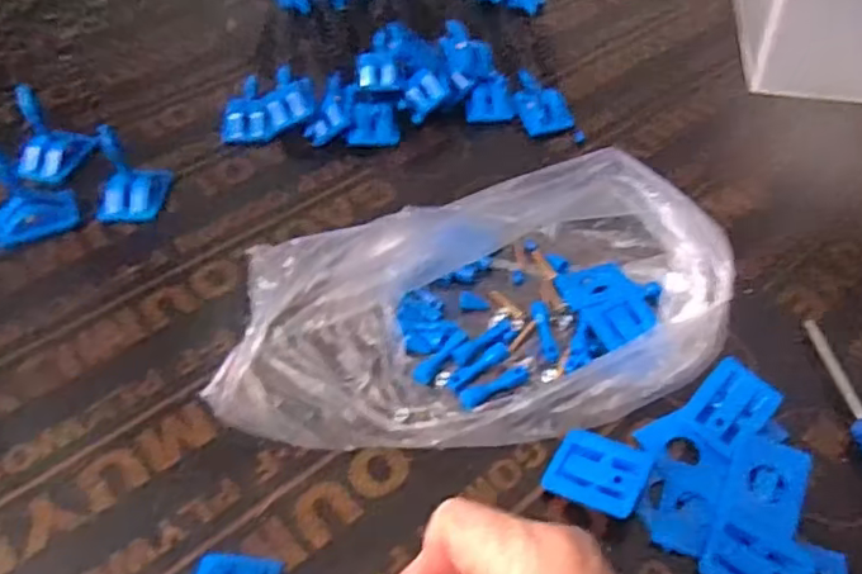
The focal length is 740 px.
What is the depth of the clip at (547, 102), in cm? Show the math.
Edges: (531, 74), (531, 137)
Real size: about 4.8 cm
Size in pixels = 137 - 74 = 63 px
Depth = focal length * real size / size in pixels = 740 * 4.8 / 63 = 56.4 cm
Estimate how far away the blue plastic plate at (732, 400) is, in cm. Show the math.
Edges: (764, 380), (709, 444)
Real size: about 4.3 cm
Size in pixels = sqrt((764 - 709)^2 + (444 - 380)^2) = 84 px
Depth = focal length * real size / size in pixels = 740 * 4.3 / 84 = 37.9 cm
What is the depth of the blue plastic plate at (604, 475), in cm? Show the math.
Edges: (553, 456), (643, 491)
Real size: about 4.6 cm
Size in pixels = sqrt((643 - 553)^2 + (491 - 456)^2) = 97 px
Depth = focal length * real size / size in pixels = 740 * 4.6 / 97 = 35.1 cm
